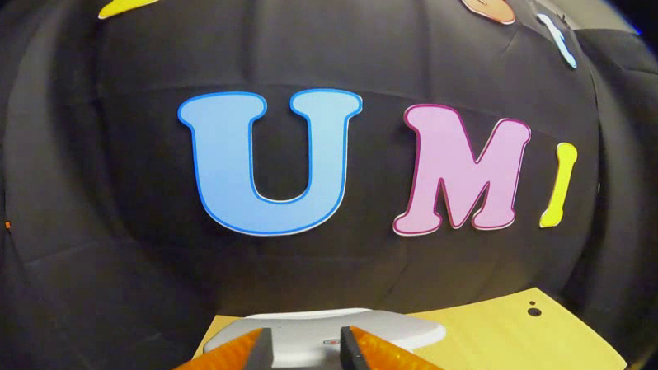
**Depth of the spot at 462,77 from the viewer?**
47.1 cm

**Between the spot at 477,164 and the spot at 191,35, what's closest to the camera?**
The spot at 191,35

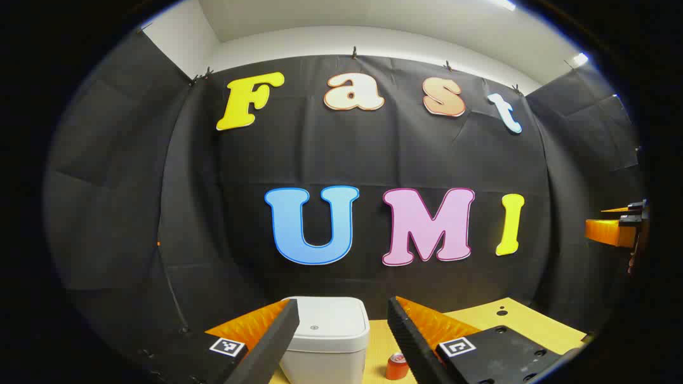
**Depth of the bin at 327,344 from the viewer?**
25.7 cm

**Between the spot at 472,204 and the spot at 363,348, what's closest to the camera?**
The spot at 363,348

